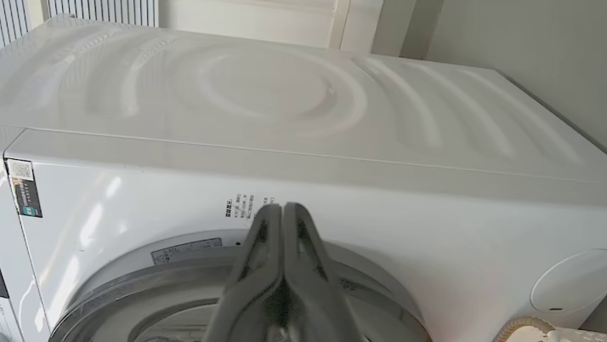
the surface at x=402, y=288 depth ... 18.3 inches
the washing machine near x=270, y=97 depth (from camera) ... 20.7 inches
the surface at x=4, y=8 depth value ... 43.6 inches
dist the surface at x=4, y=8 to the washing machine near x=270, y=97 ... 42.5 inches
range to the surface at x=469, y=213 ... 17.4 inches
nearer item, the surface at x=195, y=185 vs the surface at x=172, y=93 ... the surface at x=195, y=185
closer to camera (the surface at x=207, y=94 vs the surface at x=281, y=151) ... the surface at x=281, y=151
